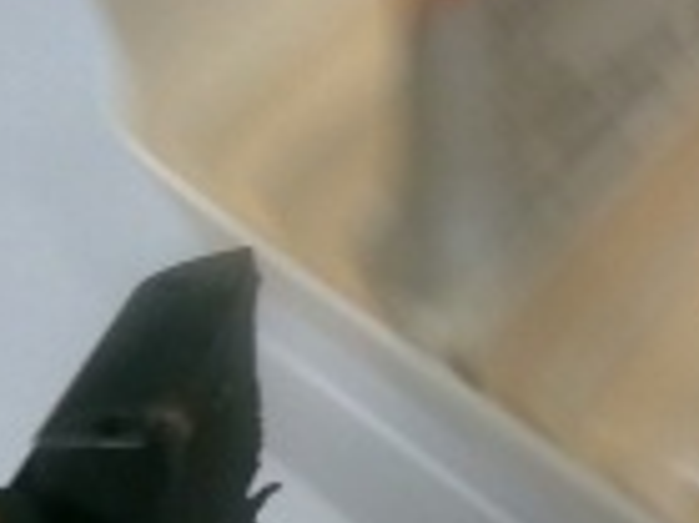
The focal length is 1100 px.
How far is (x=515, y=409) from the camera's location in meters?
0.251

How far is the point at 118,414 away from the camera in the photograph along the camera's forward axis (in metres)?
0.075

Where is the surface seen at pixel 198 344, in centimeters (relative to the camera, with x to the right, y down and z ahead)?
(-1.2, 0.6, 8.5)

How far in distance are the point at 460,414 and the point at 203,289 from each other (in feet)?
0.521

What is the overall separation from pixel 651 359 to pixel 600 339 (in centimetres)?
1.3

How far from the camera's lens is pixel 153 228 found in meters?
0.305

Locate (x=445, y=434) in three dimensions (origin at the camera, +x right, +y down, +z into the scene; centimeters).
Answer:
(2.2, 4.0, 25.3)

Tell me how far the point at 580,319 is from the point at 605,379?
0.057 feet

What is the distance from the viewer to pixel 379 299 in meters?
0.278

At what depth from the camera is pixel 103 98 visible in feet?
1.108

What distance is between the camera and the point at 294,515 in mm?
249

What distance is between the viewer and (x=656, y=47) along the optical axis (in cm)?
27.5

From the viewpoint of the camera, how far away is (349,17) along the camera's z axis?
30.5cm

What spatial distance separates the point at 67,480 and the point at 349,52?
9.81 inches

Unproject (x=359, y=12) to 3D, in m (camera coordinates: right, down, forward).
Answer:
(0.003, -0.069, 0.306)

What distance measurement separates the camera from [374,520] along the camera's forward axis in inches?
9.61

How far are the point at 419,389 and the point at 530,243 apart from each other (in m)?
0.049

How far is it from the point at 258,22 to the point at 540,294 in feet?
0.325
